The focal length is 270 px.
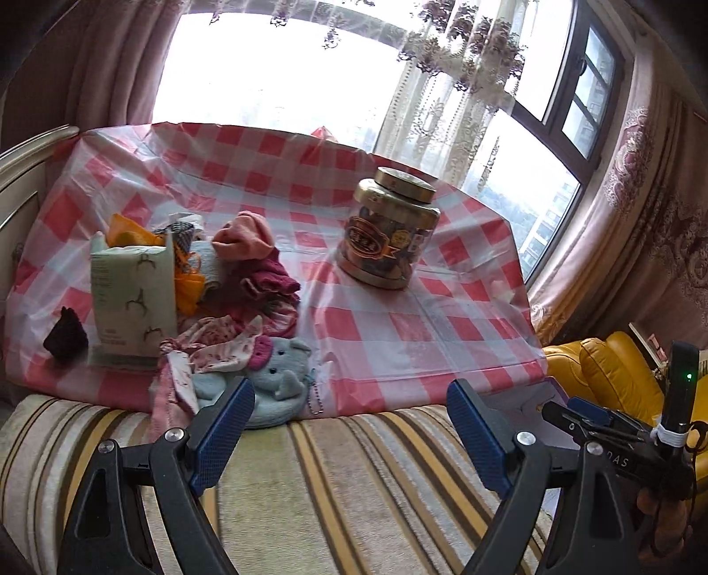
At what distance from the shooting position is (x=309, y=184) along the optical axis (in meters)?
0.629

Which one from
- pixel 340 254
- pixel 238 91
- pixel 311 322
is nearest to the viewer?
pixel 311 322

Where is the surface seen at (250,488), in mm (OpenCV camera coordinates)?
(-55, 103, 121)

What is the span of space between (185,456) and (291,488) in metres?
0.093

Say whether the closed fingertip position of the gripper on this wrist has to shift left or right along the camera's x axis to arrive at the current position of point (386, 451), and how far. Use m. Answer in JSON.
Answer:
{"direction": "right", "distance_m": 0.027}

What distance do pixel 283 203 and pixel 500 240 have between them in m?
0.504

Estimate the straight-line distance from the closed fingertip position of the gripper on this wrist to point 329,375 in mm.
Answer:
141

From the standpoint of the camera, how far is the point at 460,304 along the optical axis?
476mm

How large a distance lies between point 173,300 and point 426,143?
0.789 m

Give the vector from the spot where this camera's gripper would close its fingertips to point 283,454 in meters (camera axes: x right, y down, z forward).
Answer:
(-0.042, 0.062, 0.025)

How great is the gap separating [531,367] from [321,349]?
0.363m

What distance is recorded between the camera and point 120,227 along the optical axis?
197 mm

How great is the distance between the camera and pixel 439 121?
2.153 feet

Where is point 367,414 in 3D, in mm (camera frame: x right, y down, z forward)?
(18, 100, 237)

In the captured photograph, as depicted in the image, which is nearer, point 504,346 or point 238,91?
point 504,346

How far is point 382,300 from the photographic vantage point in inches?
15.72

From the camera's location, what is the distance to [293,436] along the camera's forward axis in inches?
6.98

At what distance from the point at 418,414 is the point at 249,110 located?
2.451ft

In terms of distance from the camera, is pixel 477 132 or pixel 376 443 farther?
pixel 477 132

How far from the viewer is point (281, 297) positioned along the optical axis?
301mm

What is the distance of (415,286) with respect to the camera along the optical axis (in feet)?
1.536

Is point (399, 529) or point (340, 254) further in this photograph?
point (340, 254)

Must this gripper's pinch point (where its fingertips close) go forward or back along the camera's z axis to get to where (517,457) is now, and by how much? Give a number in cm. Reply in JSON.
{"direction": "back", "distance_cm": 7.1}

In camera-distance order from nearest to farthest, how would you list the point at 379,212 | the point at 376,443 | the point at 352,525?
the point at 352,525 → the point at 376,443 → the point at 379,212

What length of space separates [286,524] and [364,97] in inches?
34.33

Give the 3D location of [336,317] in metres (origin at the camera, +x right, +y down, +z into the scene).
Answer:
(-0.015, 0.015, 0.340)

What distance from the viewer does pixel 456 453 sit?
18.0 cm
